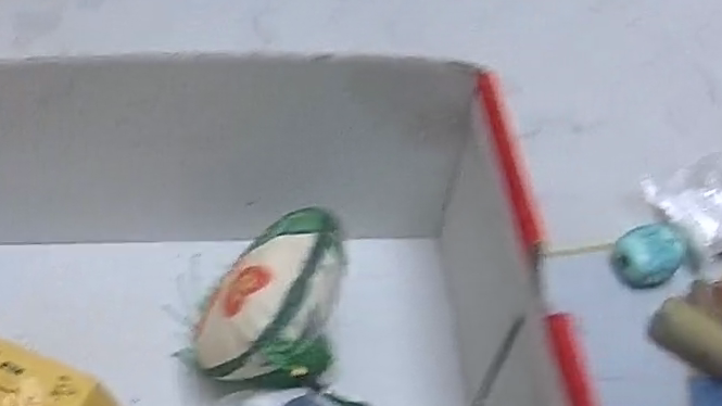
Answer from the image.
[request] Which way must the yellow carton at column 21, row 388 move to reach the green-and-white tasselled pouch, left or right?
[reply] right
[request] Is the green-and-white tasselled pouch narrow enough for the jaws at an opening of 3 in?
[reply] yes
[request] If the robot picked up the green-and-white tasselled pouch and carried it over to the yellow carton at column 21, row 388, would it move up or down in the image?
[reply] down
